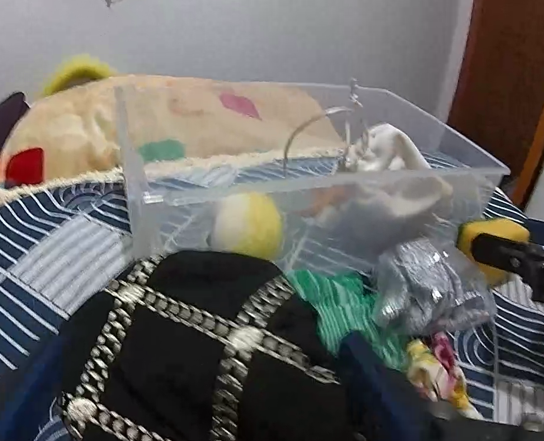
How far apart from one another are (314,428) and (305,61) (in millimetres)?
1766

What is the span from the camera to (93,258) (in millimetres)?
200

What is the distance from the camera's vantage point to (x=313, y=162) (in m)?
0.339

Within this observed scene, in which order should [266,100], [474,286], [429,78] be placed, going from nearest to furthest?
[474,286]
[266,100]
[429,78]

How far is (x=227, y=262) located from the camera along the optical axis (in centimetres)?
12.8

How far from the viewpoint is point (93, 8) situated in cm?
110.5

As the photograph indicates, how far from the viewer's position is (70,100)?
2.033 ft

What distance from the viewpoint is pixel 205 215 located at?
144 mm

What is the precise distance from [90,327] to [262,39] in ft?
5.367

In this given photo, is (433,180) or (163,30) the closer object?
(433,180)

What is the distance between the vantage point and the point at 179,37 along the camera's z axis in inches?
52.53

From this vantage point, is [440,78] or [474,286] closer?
[474,286]

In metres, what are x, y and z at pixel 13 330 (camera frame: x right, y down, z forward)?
(-0.133, 0.058, 0.147)

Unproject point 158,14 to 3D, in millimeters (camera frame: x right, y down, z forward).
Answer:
(-418, -844, 1238)

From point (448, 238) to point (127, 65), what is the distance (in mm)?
1432

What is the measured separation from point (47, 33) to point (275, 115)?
130.7cm

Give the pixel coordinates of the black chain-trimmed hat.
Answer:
(209,380)

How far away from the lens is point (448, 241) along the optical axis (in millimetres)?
246
